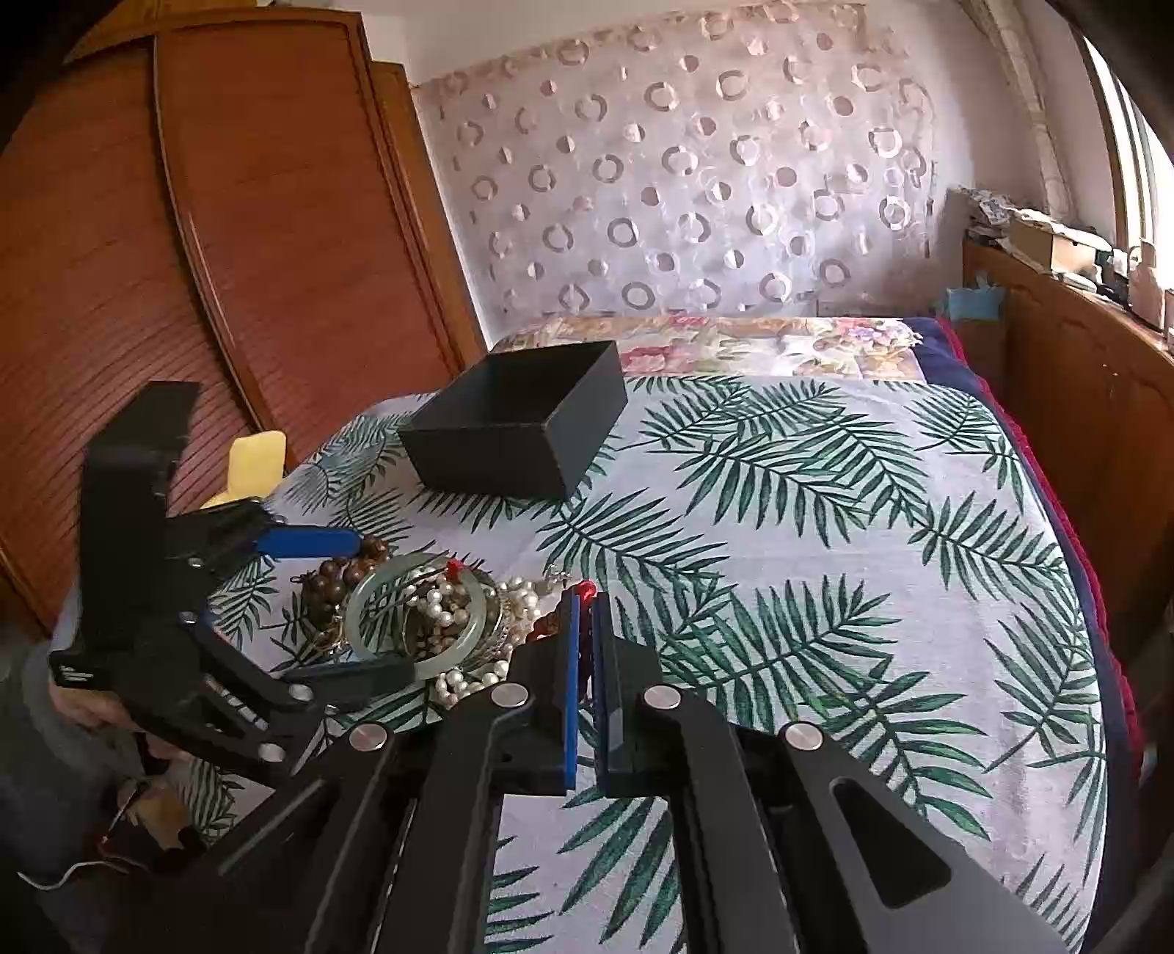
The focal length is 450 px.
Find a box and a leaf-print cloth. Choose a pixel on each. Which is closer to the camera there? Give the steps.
Box: at (507, 409), depth: about 39.6 cm
Leaf-print cloth: at (837, 555), depth: about 19.7 cm
Comparison: 19.7 < 39.6
Answer: leaf-print cloth
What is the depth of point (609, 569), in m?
0.231
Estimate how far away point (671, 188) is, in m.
1.627
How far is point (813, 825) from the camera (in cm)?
4.6
